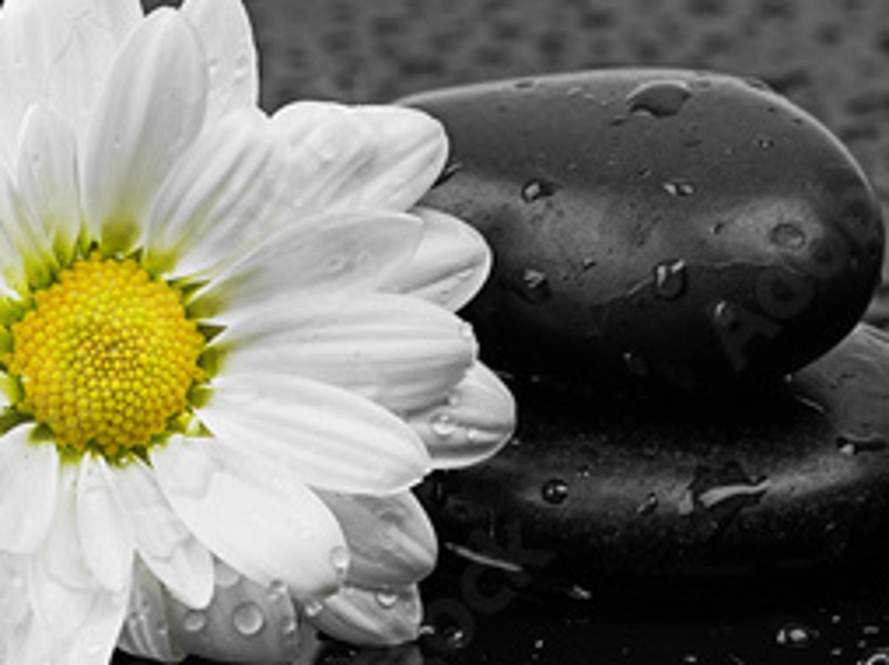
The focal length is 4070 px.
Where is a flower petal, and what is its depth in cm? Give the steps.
Position in the image: (351, 344)
Opposite edges: (222, 337), (474, 355)
Size in pixels = sqrt((474 - 222)**2 + (355 - 337)**2) = 253 px
Actual size ~ 2.1 cm
Depth = focal length * actual size / size in pixels = 4070 * 2.1 / 253 = 33.8 cm
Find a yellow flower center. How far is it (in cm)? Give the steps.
Position in the image: (106, 358)
Opposite edges: (92, 449), (120, 260)
Size in pixels = sqrt((120 - 92)**2 + (449 - 260)**2) = 191 px
Actual size ~ 1.6 cm
Depth = focal length * actual size / size in pixels = 4070 * 1.6 / 191 = 34.1 cm
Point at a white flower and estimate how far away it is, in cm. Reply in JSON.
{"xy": [113, 344], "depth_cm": 33.6}
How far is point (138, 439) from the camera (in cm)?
33.7
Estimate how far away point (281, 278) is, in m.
0.343
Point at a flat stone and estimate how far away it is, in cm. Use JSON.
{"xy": [715, 474], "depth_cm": 36.0}
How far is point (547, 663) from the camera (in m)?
0.353
